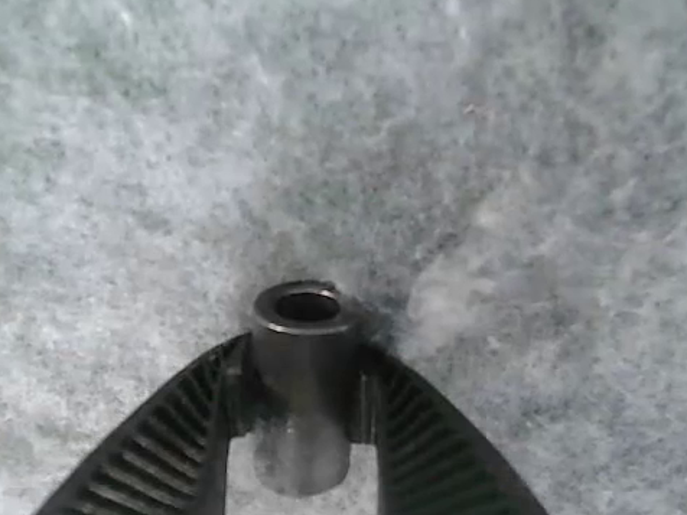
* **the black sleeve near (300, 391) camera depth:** 109 millimetres
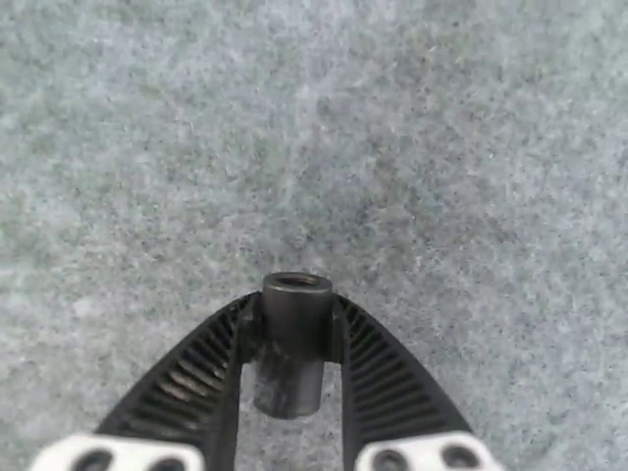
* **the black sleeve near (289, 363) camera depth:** 116 millimetres
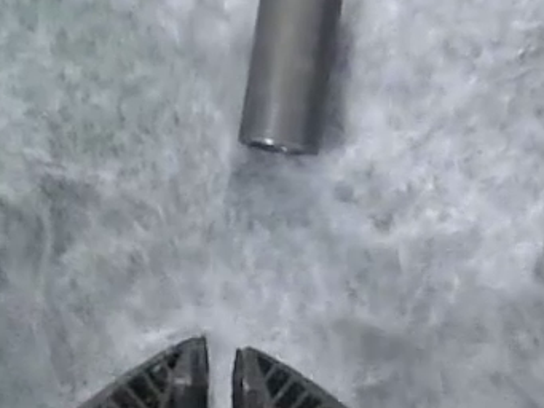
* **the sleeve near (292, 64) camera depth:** 160 millimetres
